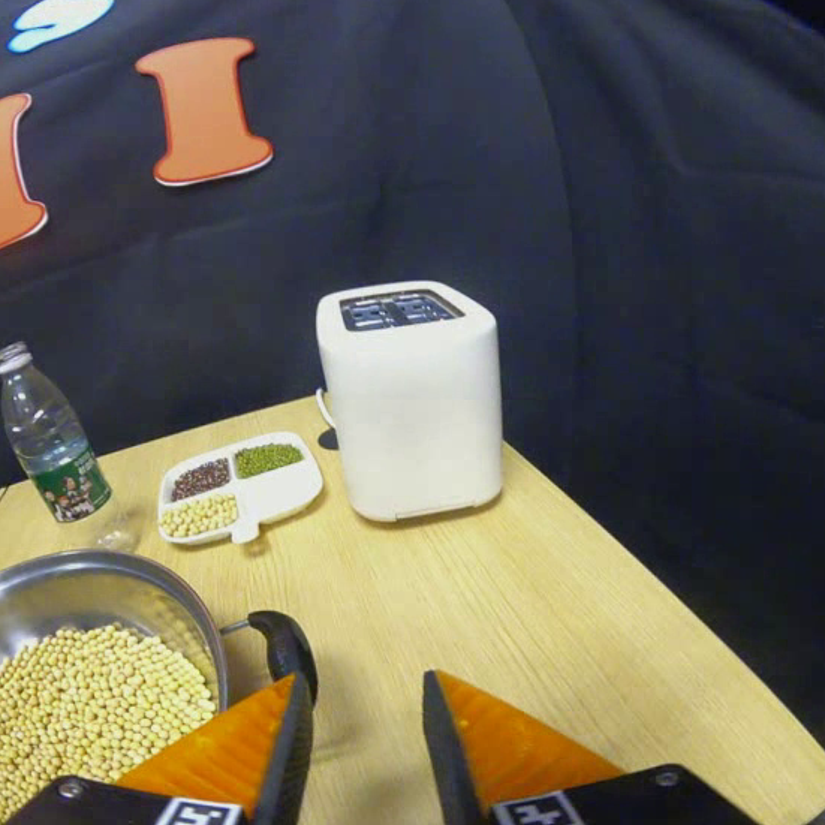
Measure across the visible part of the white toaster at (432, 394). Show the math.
True span ~ 10.7 cm
Opposite edges: (329, 412), (499, 384)
Span in pixels = sqrt((499 - 329)**2 + (412 - 384)**2) = 172 px
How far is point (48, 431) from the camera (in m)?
0.284
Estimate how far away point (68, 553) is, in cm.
27.1
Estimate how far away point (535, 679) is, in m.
0.205
